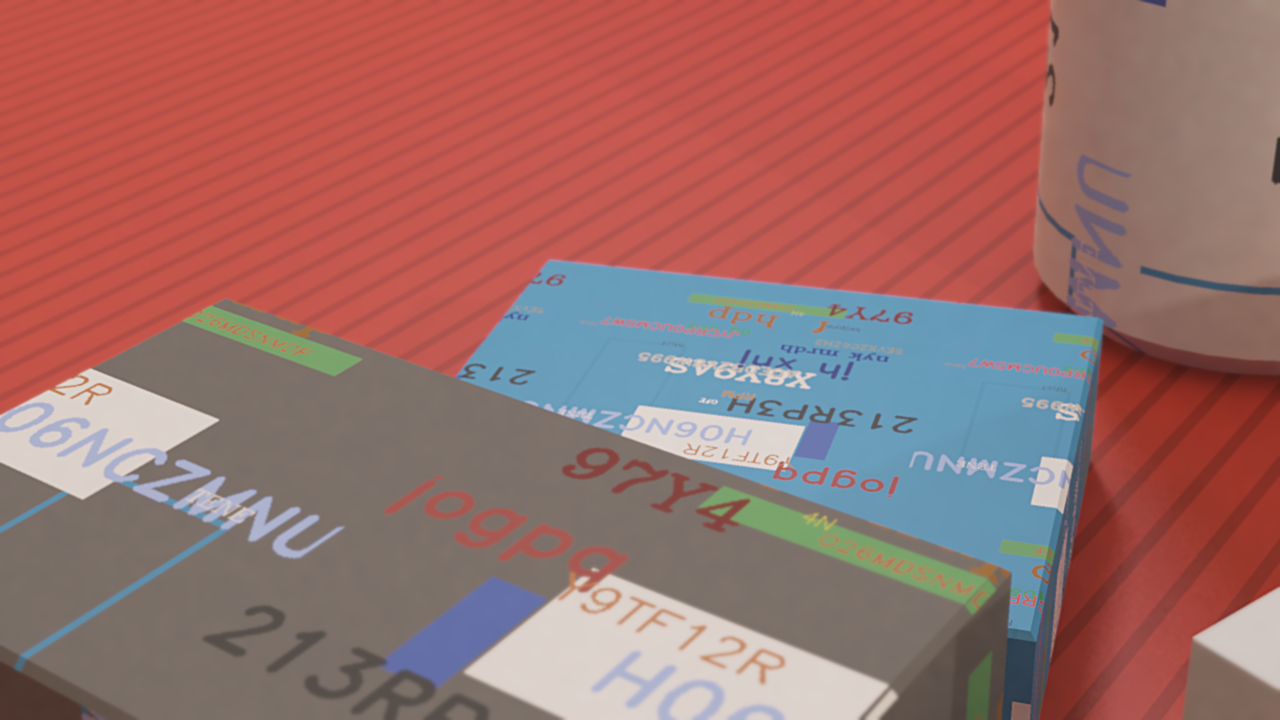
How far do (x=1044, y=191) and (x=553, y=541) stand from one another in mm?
186

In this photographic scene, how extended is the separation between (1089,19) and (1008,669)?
0.13m

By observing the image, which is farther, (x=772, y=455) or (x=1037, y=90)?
(x=1037, y=90)

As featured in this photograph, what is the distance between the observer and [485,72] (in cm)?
45.4

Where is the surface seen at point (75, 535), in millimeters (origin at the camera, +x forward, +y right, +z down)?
(168, -50, 16)

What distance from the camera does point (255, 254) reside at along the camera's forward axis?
0.37m

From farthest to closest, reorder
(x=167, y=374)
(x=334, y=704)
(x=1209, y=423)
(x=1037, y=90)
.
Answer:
(x=1037, y=90) > (x=1209, y=423) > (x=167, y=374) > (x=334, y=704)

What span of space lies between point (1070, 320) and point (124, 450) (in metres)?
0.15

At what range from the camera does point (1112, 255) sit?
31.1 centimetres

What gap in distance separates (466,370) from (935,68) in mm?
210

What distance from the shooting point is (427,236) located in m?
0.37

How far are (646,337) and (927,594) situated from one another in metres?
0.13

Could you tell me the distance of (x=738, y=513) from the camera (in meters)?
0.17

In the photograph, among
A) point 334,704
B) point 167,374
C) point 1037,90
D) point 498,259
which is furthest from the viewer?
point 1037,90

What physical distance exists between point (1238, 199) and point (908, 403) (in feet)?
0.24

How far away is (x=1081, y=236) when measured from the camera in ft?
1.04

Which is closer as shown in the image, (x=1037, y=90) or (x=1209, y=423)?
(x=1209, y=423)

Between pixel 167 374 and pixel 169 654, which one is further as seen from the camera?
pixel 167 374

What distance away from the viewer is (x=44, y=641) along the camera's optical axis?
155 mm

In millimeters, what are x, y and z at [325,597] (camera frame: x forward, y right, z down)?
(159, -27, 20)

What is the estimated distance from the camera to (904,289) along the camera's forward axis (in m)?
0.34

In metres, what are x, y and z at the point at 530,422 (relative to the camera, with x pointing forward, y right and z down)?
(0.183, -0.011, 0.006)

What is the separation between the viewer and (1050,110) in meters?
0.32
